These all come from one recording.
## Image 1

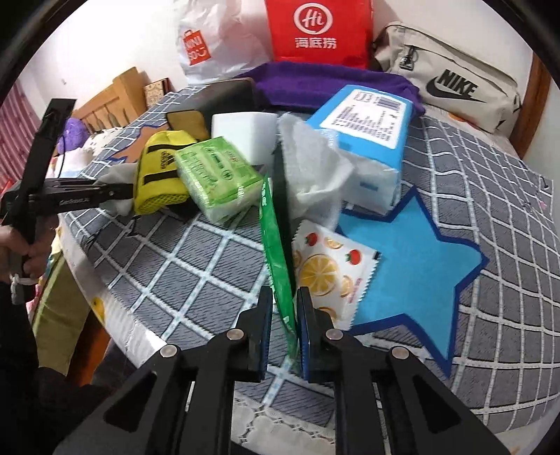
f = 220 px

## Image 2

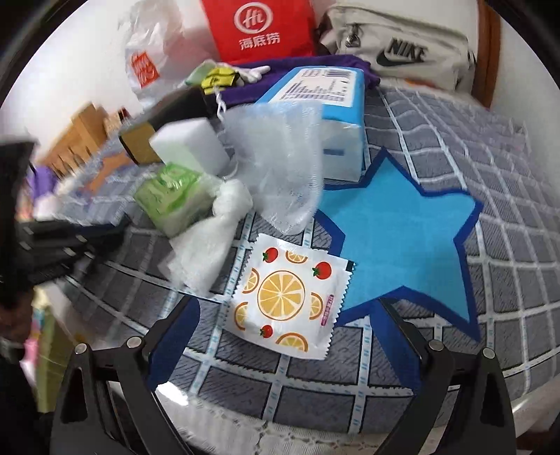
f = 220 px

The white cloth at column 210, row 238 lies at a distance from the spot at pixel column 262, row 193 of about 0.055 m.
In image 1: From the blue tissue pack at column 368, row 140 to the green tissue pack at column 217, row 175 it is 0.122 m.
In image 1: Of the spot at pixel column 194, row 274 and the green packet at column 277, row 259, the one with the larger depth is the spot at pixel column 194, row 274.
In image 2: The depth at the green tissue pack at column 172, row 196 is 0.149 m.
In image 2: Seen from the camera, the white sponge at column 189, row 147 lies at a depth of 0.148 m.
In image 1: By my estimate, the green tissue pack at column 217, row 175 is 0.163 m from the camera.
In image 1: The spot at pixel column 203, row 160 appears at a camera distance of 0.165 m.
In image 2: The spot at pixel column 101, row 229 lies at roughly 0.156 m from the camera.
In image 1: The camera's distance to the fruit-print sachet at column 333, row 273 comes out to 0.150 m.
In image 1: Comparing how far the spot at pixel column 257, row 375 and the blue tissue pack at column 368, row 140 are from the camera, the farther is the blue tissue pack at column 368, row 140.
